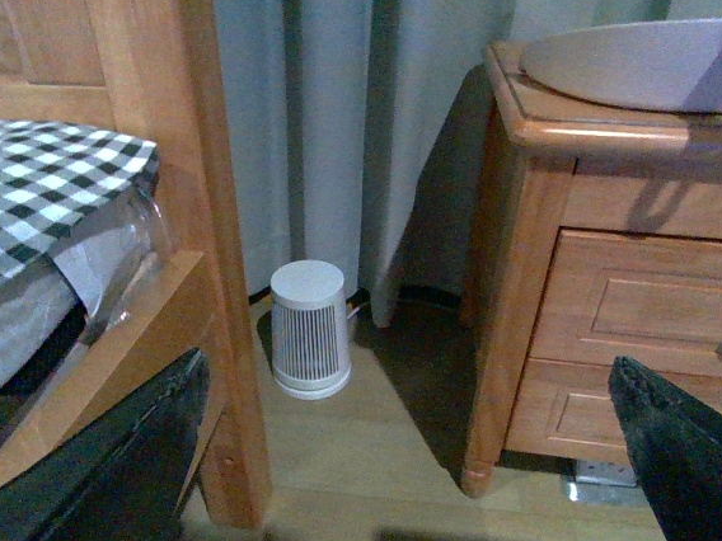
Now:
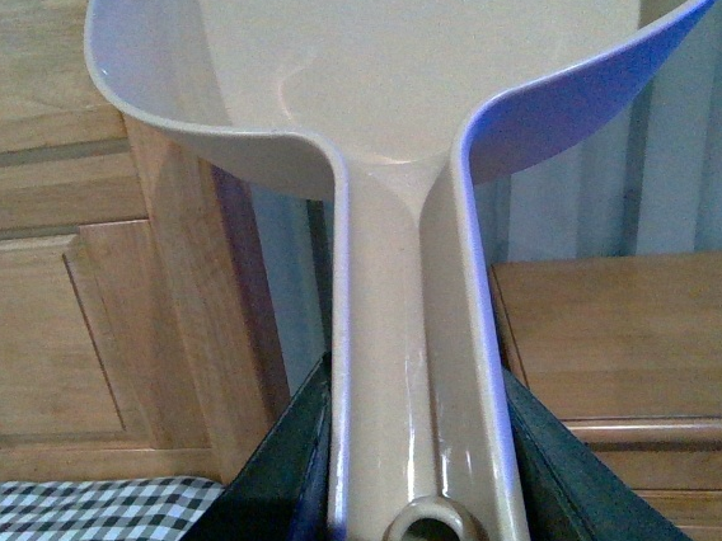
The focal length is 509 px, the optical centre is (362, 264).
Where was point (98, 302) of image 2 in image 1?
[8, 35]
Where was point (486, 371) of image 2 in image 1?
moved
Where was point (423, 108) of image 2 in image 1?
out of view
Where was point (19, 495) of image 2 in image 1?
out of view
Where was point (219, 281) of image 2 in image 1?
[154, 15]
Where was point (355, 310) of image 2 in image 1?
moved
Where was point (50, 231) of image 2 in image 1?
out of view
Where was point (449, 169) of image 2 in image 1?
out of view
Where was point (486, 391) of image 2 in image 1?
moved
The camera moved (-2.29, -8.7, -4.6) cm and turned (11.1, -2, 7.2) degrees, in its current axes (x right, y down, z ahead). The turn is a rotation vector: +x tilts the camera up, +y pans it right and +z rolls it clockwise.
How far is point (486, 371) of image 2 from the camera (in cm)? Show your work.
Same point in image 1: it moved, so can't triangulate
Estimated depth ≈ 7.6 cm
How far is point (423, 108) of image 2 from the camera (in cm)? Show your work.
Same point in image 1: out of view, so can't triangulate
Estimated depth ≈ 18.1 cm
